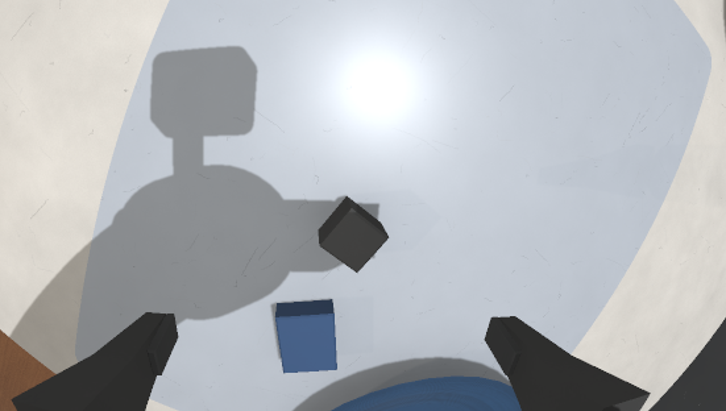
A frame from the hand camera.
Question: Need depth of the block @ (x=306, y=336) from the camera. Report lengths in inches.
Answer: 8.2

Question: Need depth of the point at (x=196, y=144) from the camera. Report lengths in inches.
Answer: 7.4

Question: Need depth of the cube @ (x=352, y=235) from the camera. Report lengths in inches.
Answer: 7.4

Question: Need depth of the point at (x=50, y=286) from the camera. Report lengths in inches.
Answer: 7.7

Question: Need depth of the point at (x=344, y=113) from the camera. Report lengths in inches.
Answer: 7.6

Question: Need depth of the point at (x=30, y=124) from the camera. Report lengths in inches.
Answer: 6.5

